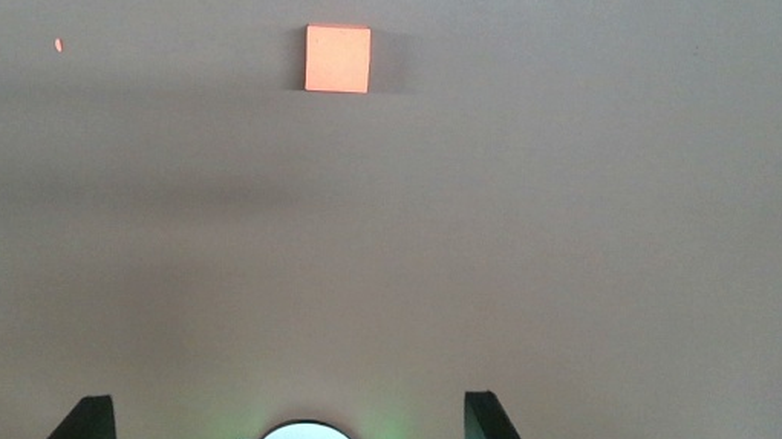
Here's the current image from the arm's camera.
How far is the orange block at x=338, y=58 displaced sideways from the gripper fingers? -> Right 0.024 m.
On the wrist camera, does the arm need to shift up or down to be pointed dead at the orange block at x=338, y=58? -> Up.
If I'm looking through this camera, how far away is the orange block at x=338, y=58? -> 0.573 m.
